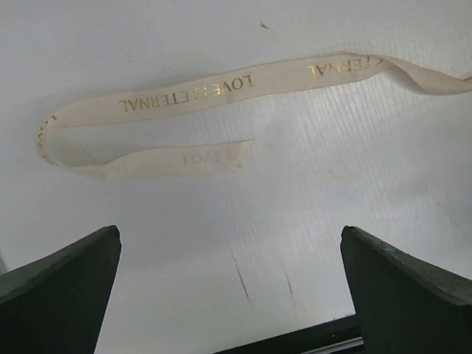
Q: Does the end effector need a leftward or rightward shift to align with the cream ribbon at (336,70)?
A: right
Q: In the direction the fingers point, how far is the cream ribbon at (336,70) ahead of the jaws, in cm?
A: 18.5
